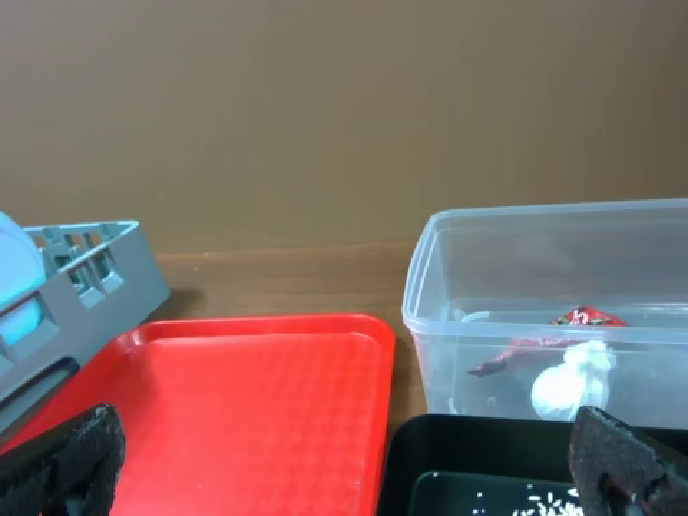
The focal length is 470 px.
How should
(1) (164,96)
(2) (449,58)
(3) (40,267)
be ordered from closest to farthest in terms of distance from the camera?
(3) (40,267) → (2) (449,58) → (1) (164,96)

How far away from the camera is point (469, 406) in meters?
0.297

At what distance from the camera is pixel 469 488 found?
284 mm

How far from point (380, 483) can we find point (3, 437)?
328 millimetres

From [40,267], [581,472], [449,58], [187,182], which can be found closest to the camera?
[581,472]

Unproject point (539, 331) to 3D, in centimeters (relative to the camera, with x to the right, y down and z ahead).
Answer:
(10.6, 4.0, 25.0)

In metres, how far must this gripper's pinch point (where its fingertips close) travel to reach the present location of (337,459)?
0.248

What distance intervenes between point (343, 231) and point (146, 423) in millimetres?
359

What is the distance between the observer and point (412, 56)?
53.1cm

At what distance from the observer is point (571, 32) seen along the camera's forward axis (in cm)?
48.7

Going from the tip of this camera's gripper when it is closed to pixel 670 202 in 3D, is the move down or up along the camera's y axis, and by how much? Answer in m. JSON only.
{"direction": "up", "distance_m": 0.078}

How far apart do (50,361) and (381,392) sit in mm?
310

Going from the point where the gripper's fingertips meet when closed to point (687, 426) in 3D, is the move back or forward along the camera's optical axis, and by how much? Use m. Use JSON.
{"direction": "forward", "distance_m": 0.158}

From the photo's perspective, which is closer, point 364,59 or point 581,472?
point 581,472

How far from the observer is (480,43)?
1.676 ft

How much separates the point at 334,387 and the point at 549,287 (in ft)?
0.706

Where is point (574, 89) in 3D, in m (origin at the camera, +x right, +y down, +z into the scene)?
(0.255, -0.187, 0.511)

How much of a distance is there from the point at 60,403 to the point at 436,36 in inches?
20.73

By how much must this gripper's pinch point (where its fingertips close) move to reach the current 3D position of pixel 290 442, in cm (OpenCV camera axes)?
(-4.0, 10.1, 24.7)

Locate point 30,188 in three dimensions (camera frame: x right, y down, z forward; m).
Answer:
(-0.497, -0.110, 0.735)

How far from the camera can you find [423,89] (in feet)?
1.788

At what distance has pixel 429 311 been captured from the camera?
35.2 centimetres

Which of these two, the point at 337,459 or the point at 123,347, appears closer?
the point at 337,459

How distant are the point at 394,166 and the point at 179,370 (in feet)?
1.146

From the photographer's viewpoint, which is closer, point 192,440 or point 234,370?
point 192,440

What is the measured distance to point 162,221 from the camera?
708mm

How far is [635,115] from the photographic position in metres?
0.508
